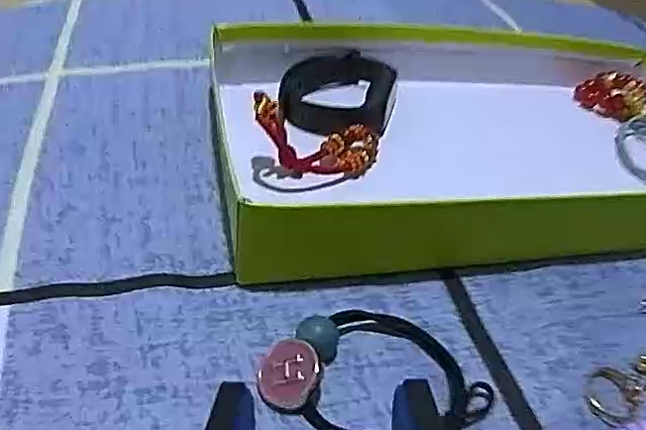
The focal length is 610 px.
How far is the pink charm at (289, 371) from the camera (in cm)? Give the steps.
Physical span ≈ 2.2 cm
Edges: (276, 409), (301, 340)
Span in the image = √((301 - 276)² + (409 - 340)²) = 73 px
Distance from the camera = focal length × physical span / span in the image = 610 × 2.2 / 73 = 18.4 cm
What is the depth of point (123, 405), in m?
0.17
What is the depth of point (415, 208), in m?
0.20
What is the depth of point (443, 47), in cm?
32.4
